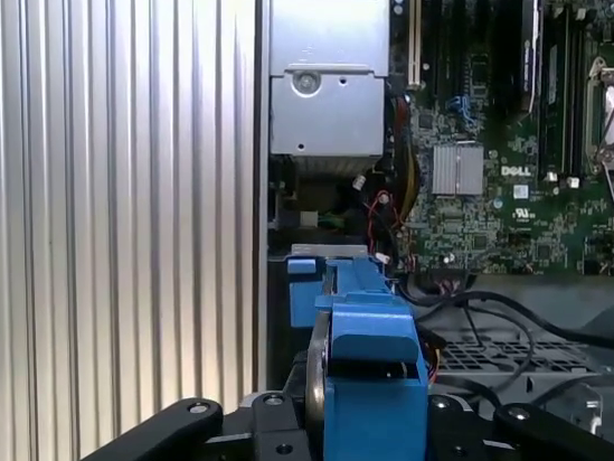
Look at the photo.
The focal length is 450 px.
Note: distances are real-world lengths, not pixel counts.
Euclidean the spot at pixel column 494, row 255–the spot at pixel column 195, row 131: 296 millimeters.
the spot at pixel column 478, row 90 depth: 391 millimeters.
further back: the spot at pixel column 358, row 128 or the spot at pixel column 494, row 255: The spot at pixel column 494, row 255.
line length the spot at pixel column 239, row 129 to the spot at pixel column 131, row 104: 103 millimeters.
